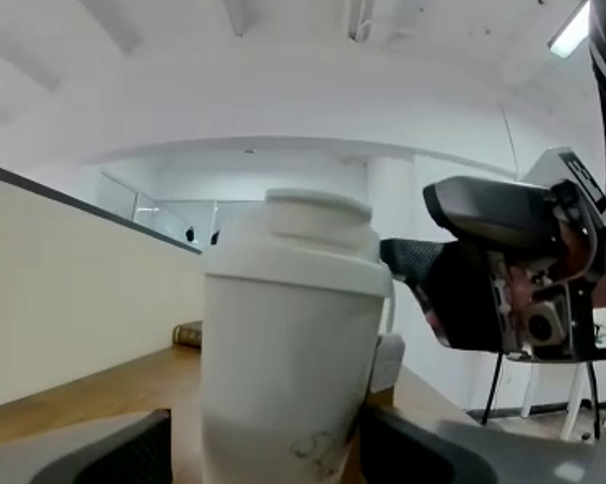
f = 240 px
Q1. Distance, point <338, 390> to point <145, 155>? (Unit: m) Reply in plain English.
A1. 2.94 meters

Q2. hey which is further back, point <338, 390> or point <416, 105>
Reply in plain English.
A2. It's point <416, 105>.

Q3. distance from camera to point <259, 184>? (Unit: m) Reply in plain English.
A3. I'd say 3.91 meters.

Q4. Depth of point <214, 202> from the viewer? (Unit: m) Reply in plain English.
A4. It's 3.99 meters away.

Q5. Can you tell how much farther the camera is from point <145, 155> than from point <474, 359>? (Unit: m) Reply in plain English.
A5. Just about 0.67 meters.

